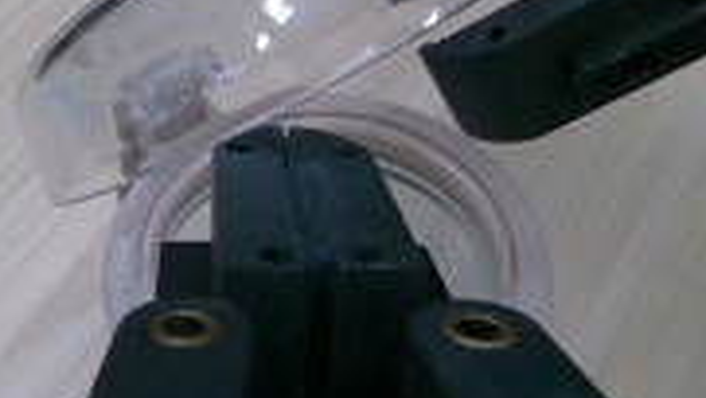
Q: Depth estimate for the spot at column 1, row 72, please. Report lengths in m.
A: about 0.304 meters
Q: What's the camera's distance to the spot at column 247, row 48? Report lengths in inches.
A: about 4.1 inches
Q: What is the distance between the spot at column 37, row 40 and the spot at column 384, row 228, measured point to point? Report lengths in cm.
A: about 26.8 centimeters
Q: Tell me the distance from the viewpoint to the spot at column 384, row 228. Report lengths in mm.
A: about 89 millimeters
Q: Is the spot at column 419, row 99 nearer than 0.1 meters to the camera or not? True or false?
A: false
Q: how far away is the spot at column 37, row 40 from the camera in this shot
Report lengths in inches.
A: about 12.4 inches
